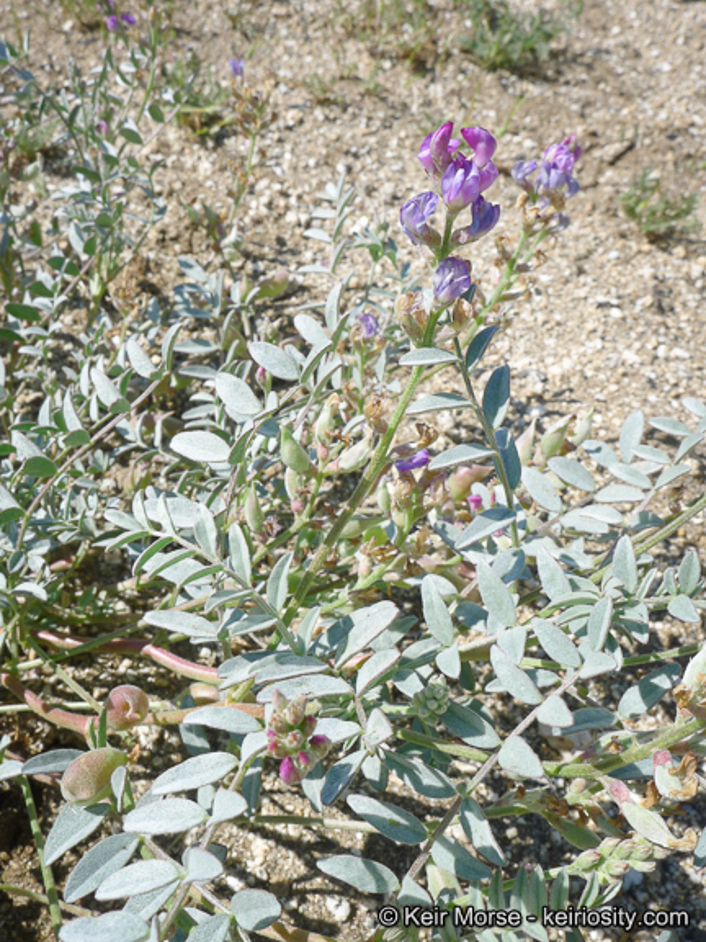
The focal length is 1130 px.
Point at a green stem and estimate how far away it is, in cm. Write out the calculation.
Pixel: (357, 494)
Opposite edges: (288, 622), (422, 367)
Size in the image = sqrt((422 - 288)^2 + (622 - 367)^2) = 288 px
Actual size ≈ 6.9 cm
Depth = focal length * actual size / size in the image = 1130 * 6.9 / 288 = 27.1 cm
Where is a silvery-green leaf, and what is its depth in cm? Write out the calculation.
Pixel: (308, 687)
Opposite edges: (257, 695), (348, 684)
Size in the image = sqrt((348 - 257)^2 + (695 - 684)^2) = 92 px
Actual size ≈ 2.1 cm
Depth = focal length * actual size / size in the image = 1130 * 2.1 / 92 = 25.8 cm
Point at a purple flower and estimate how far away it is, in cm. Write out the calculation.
Pixel: (460, 183)
Opposite edges: (455, 213), (464, 157)
Size in the image = sqrt((464 - 455)^2 + (213 - 157)^2) = 57 px
Actual size ≈ 1.2 cm
Depth = focal length * actual size / size in the image = 1130 * 1.2 / 57 = 23.8 cm
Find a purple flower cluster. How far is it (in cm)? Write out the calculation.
Pixel: (455, 198)
Opposite edges: (442, 303), (461, 128)
Size in the image = sqrt((461 - 442)^2 + (303 - 128)^2) = 176 px
Actual size ≈ 3.9 cm
Depth = focal length * actual size / size in the image = 1130 * 3.9 / 176 = 25.0 cm
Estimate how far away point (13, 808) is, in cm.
36.7
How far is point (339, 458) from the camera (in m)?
0.29
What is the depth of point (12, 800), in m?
0.37
